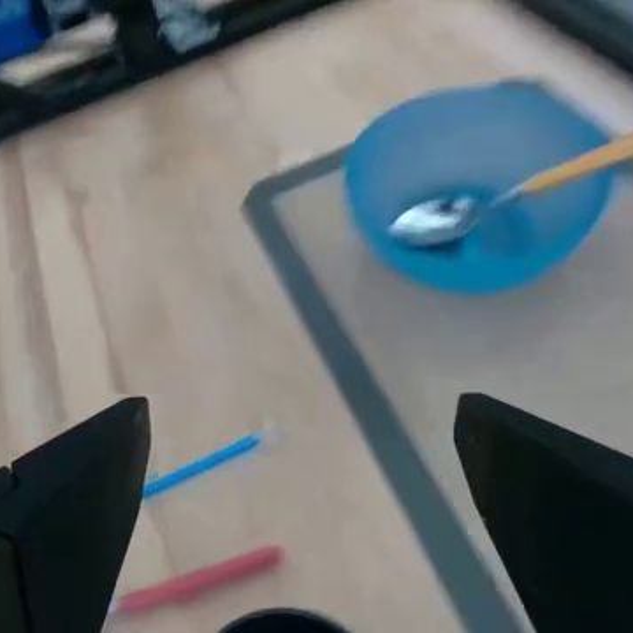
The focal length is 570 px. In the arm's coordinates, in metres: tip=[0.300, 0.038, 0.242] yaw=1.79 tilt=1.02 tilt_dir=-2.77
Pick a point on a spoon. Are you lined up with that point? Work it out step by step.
Spoon: pixel (440, 215)
Spot straight below the gripper: (381, 624)
Gap right in the picture ≈ 0.082 m
Gap up in the picture ≈ 0.266 m
Picture right, in the arm's axes = (cos(yaw), sin(yaw)) = (cos(1.79), sin(1.79)) = (-0.217, 0.976)
Picture up, in the arm's axes = (-sin(yaw), cos(yaw)) = (-0.976, -0.217)
Move = gap right × picture right + gap up × picture up = 0.082 × (-0.217, 0.976) + 0.266 × (-0.976, -0.217) = (-0.277, 0.022) m
Target = tip + move = (0.300, 0.038) + (-0.277, 0.022) = (0.023, 0.060) m
Distance to move = √((-0.277)² + 0.022²) = 0.278 m
Lined up (within 0.02 m)? 0.278 ≥ 0.02, so no
